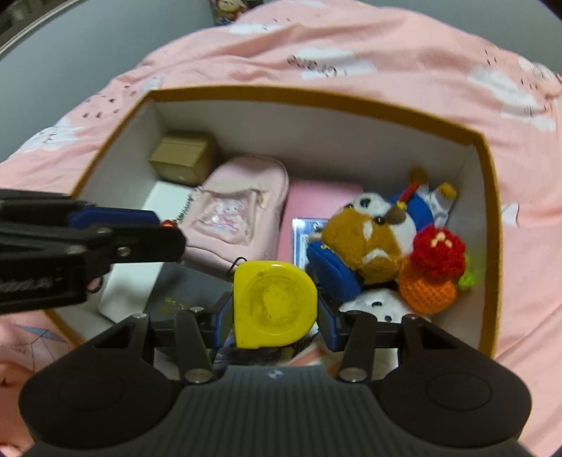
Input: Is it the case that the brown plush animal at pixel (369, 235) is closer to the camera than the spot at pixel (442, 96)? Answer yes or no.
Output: yes
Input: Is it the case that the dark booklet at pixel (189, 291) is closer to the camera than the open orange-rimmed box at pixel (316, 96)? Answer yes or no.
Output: no
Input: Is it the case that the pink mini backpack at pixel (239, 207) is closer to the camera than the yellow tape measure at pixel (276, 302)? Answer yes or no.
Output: no
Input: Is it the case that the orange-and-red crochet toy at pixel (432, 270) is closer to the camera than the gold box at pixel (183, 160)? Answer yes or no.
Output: yes
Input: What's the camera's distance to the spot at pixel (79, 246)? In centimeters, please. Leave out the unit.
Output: 7.5
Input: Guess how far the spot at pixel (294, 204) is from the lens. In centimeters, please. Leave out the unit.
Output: 22.8
